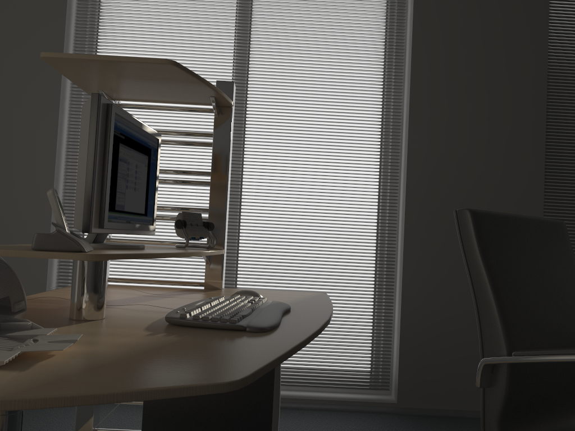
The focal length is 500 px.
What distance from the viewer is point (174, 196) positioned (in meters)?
3.02

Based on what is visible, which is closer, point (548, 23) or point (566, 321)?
point (566, 321)

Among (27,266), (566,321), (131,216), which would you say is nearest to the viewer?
(566,321)

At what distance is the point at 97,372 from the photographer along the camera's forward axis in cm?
75

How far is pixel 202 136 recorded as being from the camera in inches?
79.3

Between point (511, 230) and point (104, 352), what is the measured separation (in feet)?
3.41

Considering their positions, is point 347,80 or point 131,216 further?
point 347,80

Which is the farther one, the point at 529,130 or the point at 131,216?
the point at 529,130

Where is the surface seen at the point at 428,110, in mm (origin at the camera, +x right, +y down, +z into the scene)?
(813, -605, 2878)

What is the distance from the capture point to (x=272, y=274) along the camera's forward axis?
3.00 meters

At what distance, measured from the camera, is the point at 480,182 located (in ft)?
9.40

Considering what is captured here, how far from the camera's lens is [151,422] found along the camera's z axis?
1.70 meters

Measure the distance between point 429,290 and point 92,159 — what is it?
6.87 ft

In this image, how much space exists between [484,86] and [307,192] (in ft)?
3.93

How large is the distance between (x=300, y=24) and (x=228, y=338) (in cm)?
240

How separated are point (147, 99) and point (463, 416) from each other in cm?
235

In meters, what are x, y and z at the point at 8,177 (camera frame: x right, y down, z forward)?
(-1.58, -0.21, 2.82)

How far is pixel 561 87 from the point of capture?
297cm

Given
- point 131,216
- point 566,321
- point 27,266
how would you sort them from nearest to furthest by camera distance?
point 566,321, point 131,216, point 27,266

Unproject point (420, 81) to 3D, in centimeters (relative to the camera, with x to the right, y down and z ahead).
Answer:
(77, -78, 289)

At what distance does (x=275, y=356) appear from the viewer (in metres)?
0.91

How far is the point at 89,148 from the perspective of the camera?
4.34 feet

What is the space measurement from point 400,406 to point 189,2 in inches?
106
